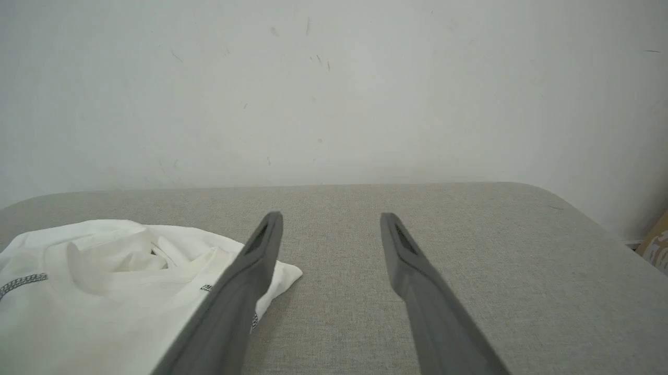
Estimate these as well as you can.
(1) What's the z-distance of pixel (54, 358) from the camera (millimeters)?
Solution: 156
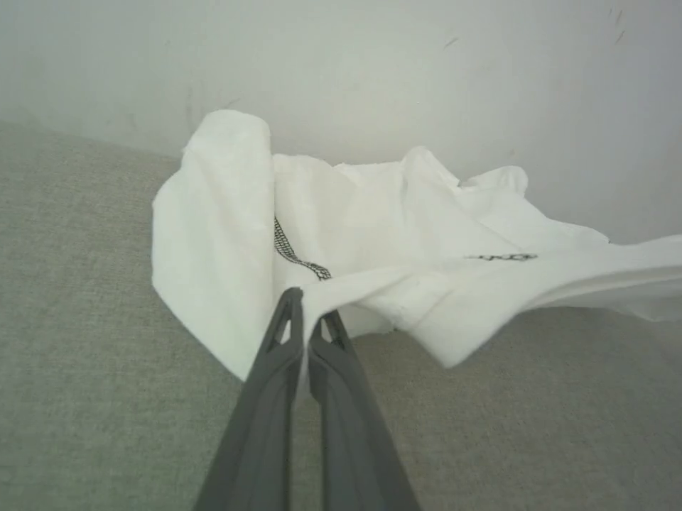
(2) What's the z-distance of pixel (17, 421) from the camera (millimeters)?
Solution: 109
